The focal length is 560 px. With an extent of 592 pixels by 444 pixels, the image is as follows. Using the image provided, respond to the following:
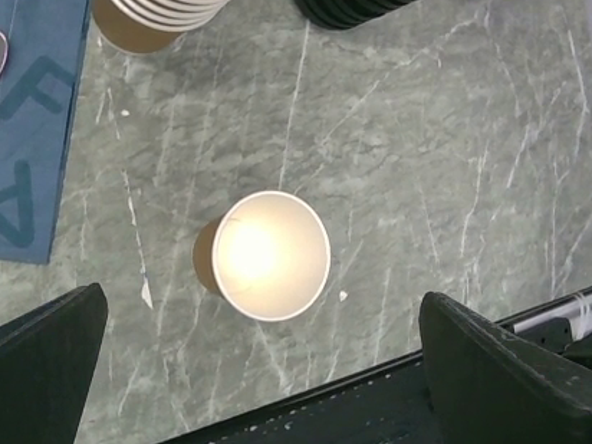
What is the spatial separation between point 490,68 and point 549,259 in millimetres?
228

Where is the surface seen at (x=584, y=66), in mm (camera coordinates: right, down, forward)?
(356, -192, 704)

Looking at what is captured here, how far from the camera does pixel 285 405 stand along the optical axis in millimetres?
487

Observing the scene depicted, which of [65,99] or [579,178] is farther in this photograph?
[579,178]

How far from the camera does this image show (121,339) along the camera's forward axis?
1.378ft

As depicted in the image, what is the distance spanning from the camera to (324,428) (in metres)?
0.495

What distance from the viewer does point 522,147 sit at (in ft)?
2.103

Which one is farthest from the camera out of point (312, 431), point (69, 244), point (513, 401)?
point (312, 431)

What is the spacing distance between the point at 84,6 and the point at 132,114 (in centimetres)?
8.5

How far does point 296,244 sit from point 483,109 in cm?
30.9

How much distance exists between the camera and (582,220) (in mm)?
686

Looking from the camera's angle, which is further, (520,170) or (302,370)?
(520,170)

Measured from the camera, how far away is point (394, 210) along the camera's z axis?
548 mm

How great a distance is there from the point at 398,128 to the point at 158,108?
0.238 meters

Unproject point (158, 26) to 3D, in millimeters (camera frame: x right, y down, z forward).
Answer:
(-86, -122, 352)

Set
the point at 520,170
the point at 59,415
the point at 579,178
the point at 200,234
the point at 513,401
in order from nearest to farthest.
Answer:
1. the point at 513,401
2. the point at 59,415
3. the point at 200,234
4. the point at 520,170
5. the point at 579,178

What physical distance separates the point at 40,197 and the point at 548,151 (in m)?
0.549

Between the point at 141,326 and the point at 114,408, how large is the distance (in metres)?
0.063

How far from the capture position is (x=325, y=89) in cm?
51.9

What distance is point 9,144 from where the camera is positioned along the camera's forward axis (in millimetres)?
389

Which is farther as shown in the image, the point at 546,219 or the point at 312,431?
the point at 546,219

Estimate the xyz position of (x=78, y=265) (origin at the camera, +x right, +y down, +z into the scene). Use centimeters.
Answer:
(-16.0, 3.2, 40.9)

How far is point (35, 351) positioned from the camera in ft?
0.350
